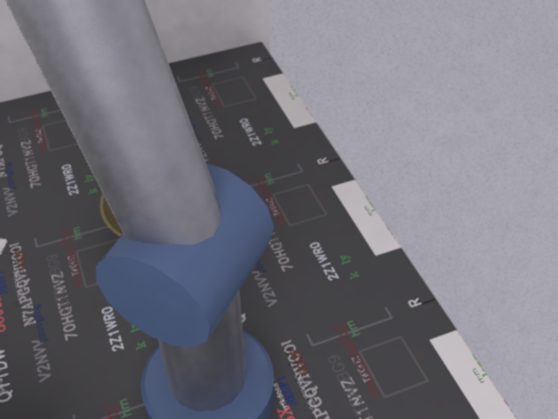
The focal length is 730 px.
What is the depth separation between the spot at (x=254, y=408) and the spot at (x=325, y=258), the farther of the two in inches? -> ~5.9 in
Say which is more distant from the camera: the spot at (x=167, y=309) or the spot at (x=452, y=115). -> The spot at (x=452, y=115)
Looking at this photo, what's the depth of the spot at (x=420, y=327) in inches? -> ~26.0 in
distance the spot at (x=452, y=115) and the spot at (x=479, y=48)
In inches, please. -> ~16.1 in
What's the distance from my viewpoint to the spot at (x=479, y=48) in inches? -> ~102.8 in
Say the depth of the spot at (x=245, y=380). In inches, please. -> ~23.1 in
